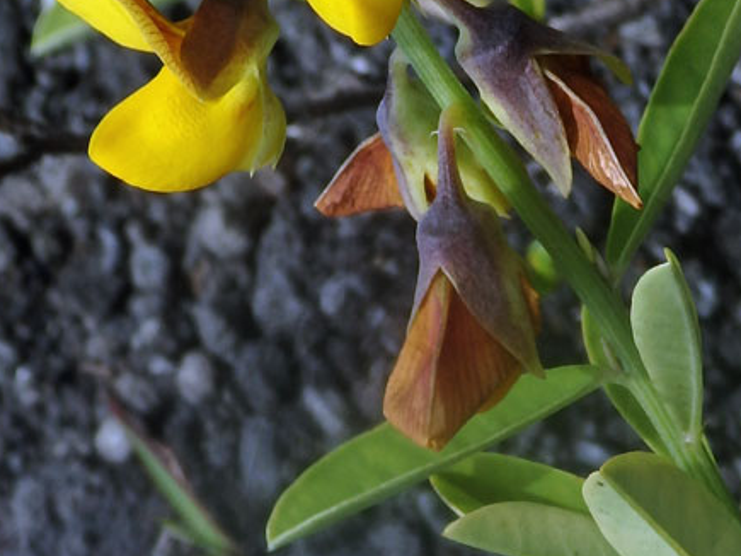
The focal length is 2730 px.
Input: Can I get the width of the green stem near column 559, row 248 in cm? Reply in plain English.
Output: Something like 0.3 centimetres.
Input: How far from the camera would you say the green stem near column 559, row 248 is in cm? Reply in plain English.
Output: 19.1 centimetres from the camera.
